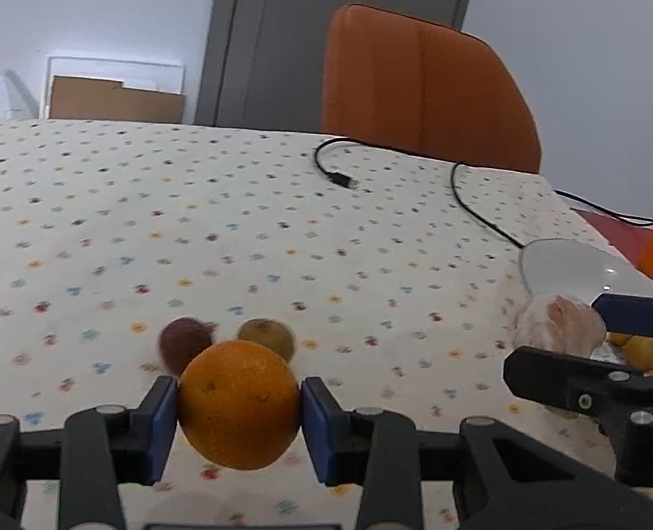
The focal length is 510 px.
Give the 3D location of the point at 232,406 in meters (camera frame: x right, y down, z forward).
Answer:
(-0.025, 0.038, 0.132)

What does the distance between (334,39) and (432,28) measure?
24.6 centimetres

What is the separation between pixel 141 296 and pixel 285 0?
1.535 m

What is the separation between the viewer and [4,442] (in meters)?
0.075

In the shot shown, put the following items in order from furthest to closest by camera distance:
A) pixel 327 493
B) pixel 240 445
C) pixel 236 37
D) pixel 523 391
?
pixel 236 37, pixel 327 493, pixel 523 391, pixel 240 445

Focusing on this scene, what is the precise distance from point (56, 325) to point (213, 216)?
0.498 feet

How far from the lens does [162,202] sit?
35.0cm

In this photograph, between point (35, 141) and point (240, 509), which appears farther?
point (35, 141)

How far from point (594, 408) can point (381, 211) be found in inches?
11.99

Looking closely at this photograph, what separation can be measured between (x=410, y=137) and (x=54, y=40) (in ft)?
4.284

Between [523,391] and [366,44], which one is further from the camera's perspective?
[366,44]

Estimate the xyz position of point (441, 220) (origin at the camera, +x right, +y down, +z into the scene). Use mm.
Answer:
(104, -39, 449)

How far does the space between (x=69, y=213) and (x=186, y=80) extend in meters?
1.436

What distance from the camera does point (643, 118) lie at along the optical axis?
99.7cm

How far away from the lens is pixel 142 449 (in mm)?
92

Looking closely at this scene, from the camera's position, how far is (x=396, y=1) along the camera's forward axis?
1605 millimetres

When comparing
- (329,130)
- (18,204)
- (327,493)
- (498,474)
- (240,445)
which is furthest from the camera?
(329,130)

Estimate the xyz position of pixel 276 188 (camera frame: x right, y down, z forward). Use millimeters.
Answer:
(-41, -63, 412)

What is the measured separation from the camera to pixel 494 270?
392 millimetres

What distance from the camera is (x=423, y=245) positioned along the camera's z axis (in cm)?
39.5

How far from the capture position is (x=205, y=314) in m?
0.264

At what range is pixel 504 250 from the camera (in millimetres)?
429

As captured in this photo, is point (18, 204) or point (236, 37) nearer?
point (18, 204)
